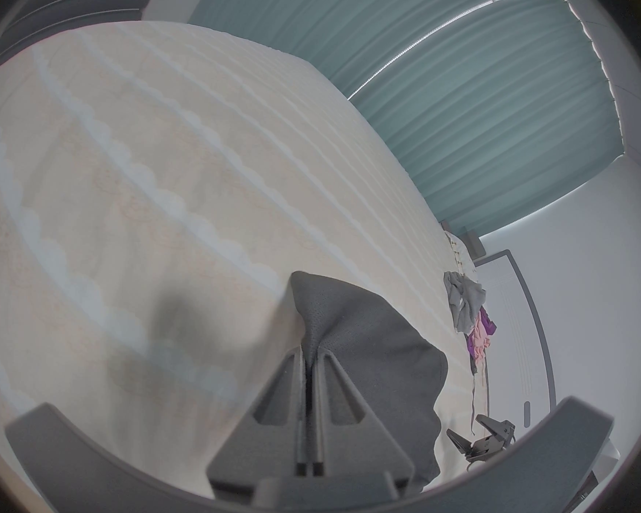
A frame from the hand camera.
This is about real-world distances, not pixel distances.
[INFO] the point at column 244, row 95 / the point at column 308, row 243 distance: 229mm.
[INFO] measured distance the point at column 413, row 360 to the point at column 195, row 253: 272mm.
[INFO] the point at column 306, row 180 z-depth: 220mm.
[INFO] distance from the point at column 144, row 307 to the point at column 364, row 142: 673mm.
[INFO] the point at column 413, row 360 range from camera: 219mm.
